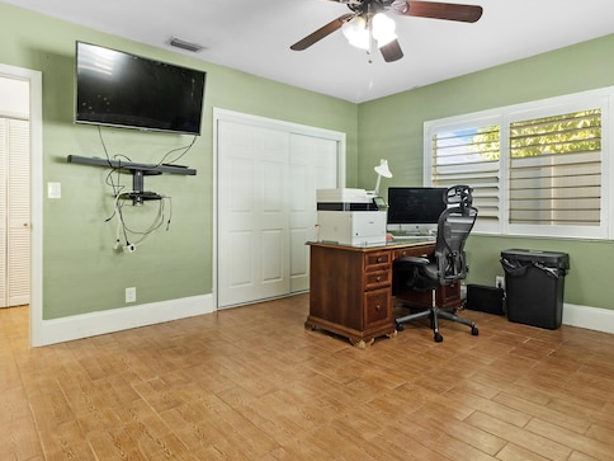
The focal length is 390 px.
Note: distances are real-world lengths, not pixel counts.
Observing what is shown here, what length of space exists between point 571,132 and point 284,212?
3.15 meters

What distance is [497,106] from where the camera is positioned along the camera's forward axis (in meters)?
3.87

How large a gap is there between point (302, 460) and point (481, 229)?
320 centimetres

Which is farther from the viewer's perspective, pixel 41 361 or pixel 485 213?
pixel 485 213

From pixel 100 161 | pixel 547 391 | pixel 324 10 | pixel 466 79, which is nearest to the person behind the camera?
pixel 547 391

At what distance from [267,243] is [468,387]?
288 cm

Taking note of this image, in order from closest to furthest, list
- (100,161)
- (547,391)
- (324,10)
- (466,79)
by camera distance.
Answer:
(547,391), (324,10), (100,161), (466,79)

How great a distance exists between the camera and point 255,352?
303cm

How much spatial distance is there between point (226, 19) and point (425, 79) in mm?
2350

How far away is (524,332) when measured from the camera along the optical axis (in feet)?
10.8

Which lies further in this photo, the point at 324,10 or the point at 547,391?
the point at 324,10

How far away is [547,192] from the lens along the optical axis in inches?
139

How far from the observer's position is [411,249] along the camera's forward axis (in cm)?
346

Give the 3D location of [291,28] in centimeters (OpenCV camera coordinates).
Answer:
(-12, -169, 324)

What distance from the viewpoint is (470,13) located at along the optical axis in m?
2.15

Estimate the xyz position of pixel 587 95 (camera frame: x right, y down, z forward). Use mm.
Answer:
(2528, -1209, 3227)

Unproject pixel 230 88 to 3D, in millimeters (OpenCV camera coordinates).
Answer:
(-808, -1532, 4250)

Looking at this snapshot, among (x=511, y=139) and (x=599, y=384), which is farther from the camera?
(x=511, y=139)

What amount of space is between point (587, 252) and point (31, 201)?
185 inches

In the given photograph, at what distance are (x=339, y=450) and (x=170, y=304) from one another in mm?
2638

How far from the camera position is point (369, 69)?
412cm

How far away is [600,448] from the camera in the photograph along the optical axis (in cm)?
167

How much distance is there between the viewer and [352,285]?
3.13 metres
